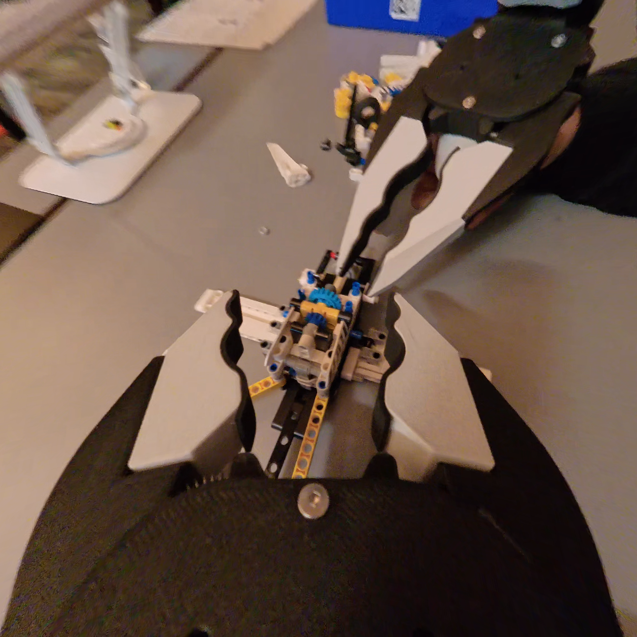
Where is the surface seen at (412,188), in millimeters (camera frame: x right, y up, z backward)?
(72, 100, -206)

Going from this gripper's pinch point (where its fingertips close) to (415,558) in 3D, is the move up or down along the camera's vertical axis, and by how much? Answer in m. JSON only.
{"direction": "down", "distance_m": 0.053}

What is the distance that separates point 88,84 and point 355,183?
2933mm

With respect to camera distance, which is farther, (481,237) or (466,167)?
(481,237)

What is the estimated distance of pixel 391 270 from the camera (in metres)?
0.158

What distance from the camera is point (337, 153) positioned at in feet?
1.023

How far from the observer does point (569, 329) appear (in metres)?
0.198

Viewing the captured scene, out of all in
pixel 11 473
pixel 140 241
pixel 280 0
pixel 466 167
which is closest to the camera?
pixel 466 167

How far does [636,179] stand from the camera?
218mm

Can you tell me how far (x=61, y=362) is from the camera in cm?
23.5

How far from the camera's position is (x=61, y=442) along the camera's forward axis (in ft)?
0.672

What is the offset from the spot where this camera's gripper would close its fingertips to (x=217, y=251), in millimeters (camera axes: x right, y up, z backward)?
(-102, 53, -116)

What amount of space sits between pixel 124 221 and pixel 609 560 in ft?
1.561

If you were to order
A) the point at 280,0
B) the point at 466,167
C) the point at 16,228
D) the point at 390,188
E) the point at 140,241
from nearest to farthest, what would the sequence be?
the point at 466,167, the point at 390,188, the point at 140,241, the point at 16,228, the point at 280,0

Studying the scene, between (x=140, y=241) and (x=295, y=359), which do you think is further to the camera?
(x=140, y=241)

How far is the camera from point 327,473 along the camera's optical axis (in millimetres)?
177

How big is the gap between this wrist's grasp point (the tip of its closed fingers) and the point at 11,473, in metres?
0.267

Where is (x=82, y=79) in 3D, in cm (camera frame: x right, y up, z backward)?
(-181.5, 184.1, -205.8)

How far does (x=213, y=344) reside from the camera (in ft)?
0.310

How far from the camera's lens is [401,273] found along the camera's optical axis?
0.158 metres

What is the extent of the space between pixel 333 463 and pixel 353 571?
0.149 meters

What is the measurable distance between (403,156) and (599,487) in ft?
0.750

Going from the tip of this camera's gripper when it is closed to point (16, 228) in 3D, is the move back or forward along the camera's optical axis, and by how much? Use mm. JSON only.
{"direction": "forward", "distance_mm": 167}

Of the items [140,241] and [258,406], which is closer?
[258,406]

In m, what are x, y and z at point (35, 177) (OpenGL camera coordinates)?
(-0.372, 0.185, -0.351)

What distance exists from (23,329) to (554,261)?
482 millimetres

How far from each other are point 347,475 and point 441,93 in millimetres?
237
